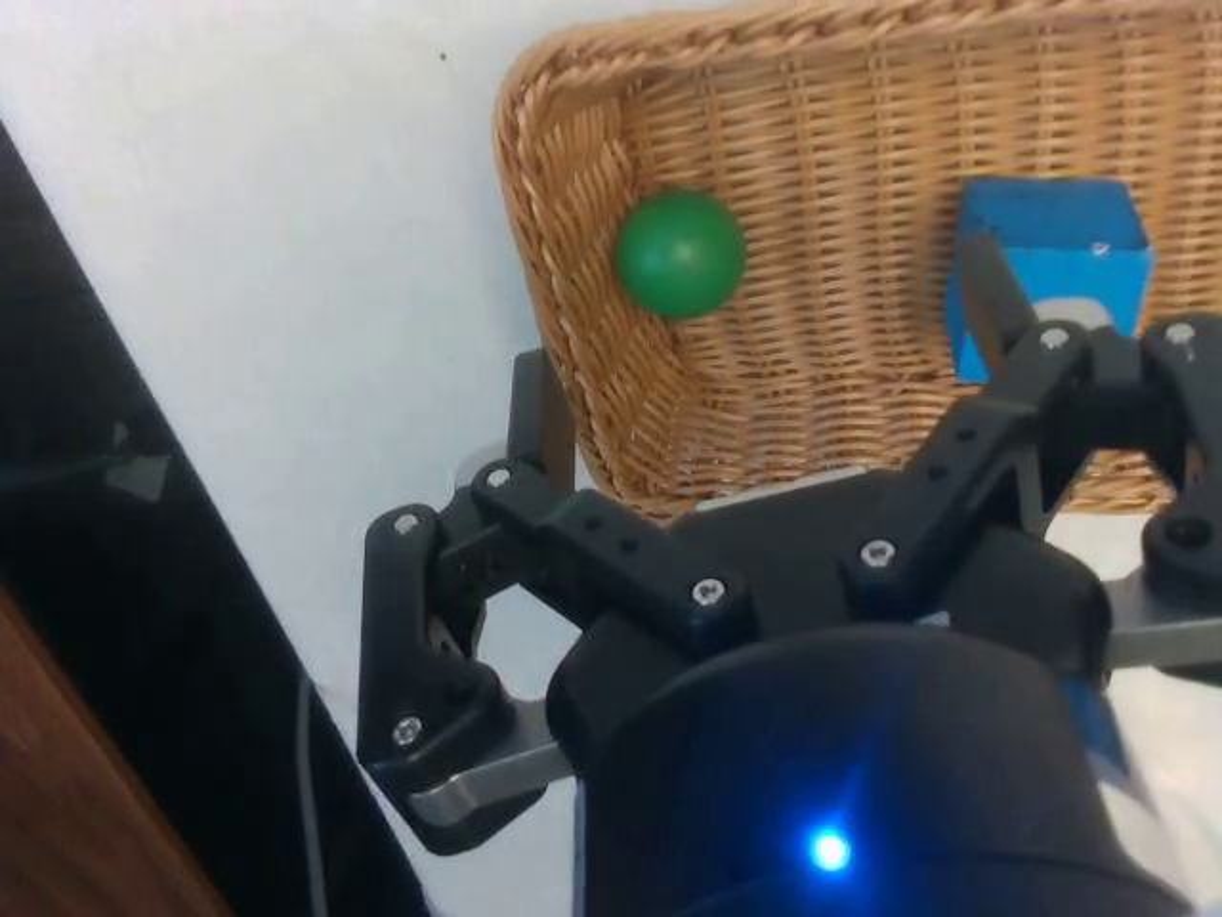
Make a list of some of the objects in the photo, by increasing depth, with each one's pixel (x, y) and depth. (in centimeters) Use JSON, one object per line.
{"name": "blue cube", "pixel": [1079, 249], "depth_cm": 35.0}
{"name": "brown wicker basket", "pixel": [842, 136], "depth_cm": 38.9}
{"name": "green ball", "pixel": [680, 255], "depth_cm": 39.4}

